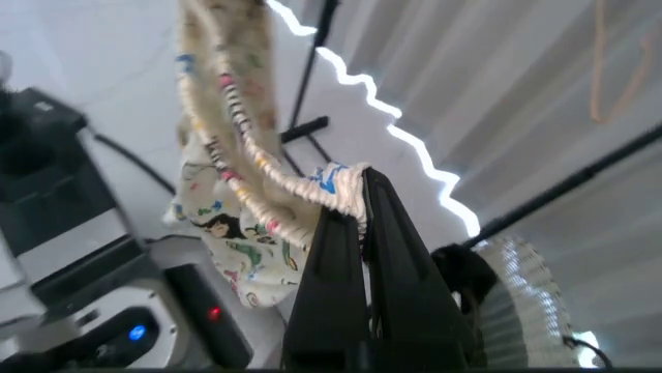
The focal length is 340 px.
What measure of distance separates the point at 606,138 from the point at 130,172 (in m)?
1.406

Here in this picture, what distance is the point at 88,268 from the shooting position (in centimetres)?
47.9

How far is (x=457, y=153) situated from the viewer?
123.4 cm

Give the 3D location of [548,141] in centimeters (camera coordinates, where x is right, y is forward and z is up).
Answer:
(63.8, 94.9, 12.4)

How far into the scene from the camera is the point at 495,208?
116.5cm

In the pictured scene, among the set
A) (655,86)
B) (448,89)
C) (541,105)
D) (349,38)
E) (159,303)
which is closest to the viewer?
(159,303)

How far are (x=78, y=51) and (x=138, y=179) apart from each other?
0.658 metres

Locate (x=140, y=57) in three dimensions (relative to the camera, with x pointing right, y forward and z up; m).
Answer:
(-0.773, 1.373, 0.527)

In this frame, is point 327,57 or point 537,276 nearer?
point 537,276

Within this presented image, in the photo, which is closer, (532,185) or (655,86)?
(655,86)

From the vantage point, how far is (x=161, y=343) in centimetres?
46.2

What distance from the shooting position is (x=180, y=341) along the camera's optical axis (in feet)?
1.544

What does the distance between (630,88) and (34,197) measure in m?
1.215

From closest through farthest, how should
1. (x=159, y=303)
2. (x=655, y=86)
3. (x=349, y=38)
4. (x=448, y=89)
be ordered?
(x=159, y=303) < (x=655, y=86) < (x=448, y=89) < (x=349, y=38)

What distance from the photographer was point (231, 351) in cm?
71.7

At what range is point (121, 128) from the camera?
3.922 feet

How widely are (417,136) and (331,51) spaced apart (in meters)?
0.582

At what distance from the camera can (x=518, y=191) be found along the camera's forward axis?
1.071m

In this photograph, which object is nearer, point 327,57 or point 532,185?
point 532,185

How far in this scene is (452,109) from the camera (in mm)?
1165

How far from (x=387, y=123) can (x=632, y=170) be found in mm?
855

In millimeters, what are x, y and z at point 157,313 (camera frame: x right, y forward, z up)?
(-246, 481, -187)

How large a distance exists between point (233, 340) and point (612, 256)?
40.74 inches
